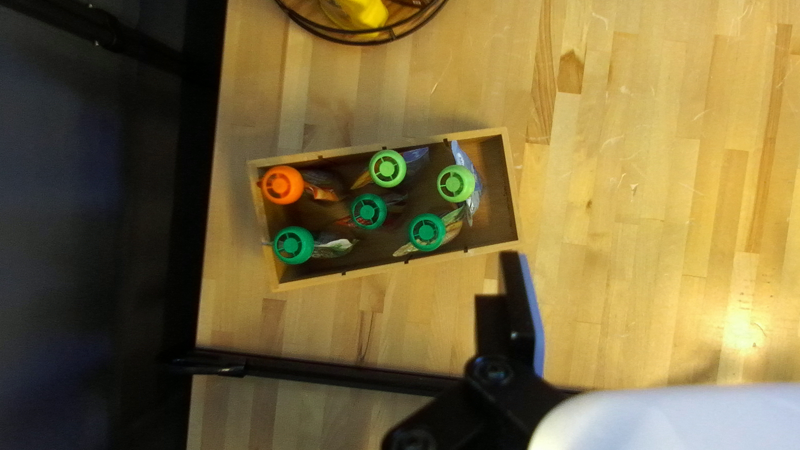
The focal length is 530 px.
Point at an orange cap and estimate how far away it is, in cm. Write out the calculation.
Position in the image: (282, 184)
Edges: (262, 190), (302, 179)
Size in the image = √((302 − 262)² + (190 − 179)²) = 41 px
Real size ≈ 3.5 cm
Depth = focal length × real size / size in the image = 530 × 3.5 / 41 = 45.2 cm
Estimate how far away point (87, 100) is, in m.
0.623
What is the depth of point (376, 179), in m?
0.455
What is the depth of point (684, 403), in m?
0.078
